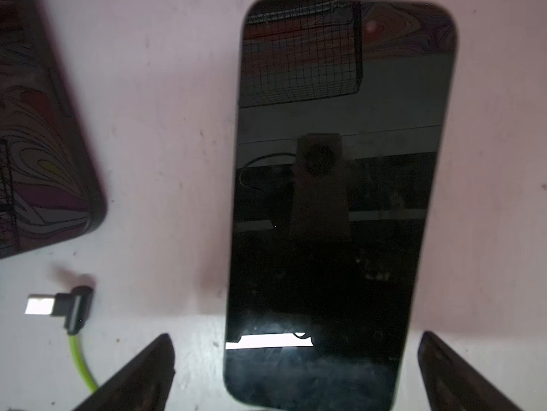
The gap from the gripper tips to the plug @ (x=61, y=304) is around 10.3 cm.
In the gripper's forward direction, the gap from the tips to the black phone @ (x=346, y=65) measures 4.1 cm.
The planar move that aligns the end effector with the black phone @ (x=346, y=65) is 1.7 cm right and 8.9 cm up.
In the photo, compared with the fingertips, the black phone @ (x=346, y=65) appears higher.
